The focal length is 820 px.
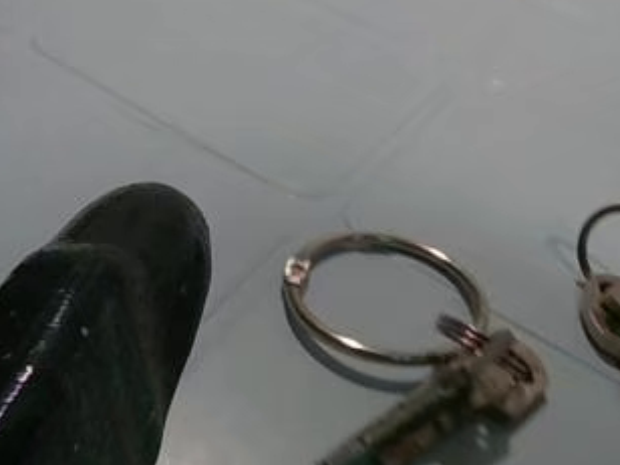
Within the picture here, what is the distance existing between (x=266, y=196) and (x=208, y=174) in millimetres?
16

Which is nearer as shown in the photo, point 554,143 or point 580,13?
point 554,143

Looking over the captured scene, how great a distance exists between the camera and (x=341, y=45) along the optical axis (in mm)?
288

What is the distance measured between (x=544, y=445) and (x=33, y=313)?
0.11 m

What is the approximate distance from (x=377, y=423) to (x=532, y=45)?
0.22 metres

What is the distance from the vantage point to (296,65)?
26.8 centimetres

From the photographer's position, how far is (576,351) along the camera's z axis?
17.1 centimetres

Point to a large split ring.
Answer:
(383, 294)

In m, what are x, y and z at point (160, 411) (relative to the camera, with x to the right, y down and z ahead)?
(-0.016, 0.019, 0.092)

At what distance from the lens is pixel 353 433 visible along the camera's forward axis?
147mm

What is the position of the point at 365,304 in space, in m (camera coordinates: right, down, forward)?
(0.012, 0.015, 0.174)

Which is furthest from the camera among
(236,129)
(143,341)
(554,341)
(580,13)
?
(580,13)

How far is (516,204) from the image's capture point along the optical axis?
215mm

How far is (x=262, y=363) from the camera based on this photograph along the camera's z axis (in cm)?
15.7

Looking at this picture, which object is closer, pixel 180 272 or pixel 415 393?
pixel 180 272

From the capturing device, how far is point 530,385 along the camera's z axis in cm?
15.7

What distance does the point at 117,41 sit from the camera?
0.26 meters

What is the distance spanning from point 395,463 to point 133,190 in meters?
0.07
